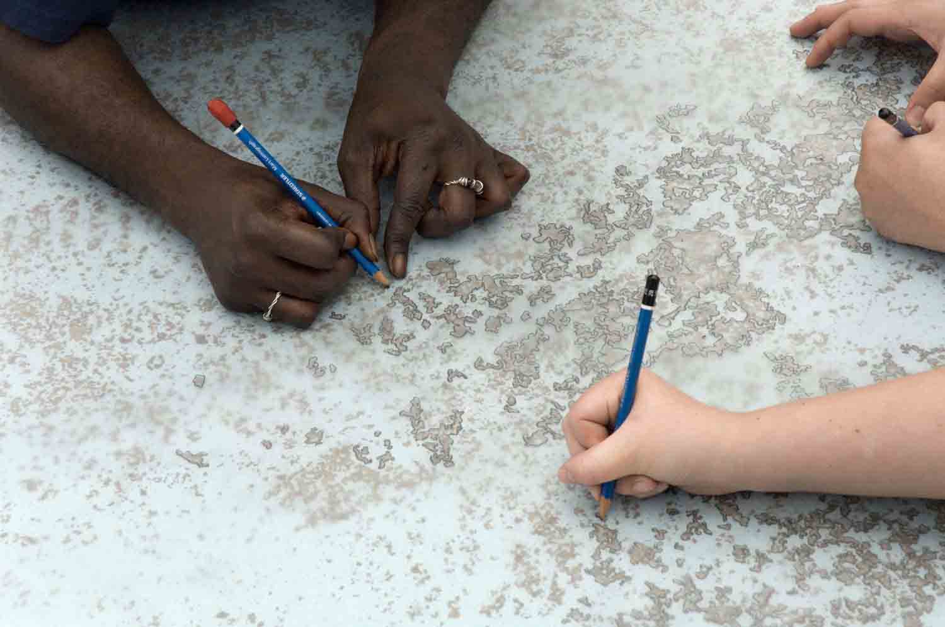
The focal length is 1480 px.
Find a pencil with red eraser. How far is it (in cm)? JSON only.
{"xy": [288, 181], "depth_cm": 104.6}
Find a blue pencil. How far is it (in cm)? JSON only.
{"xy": [631, 377], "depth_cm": 90.6}
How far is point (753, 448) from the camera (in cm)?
91.2
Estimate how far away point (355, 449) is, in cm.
99.7
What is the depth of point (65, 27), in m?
1.089
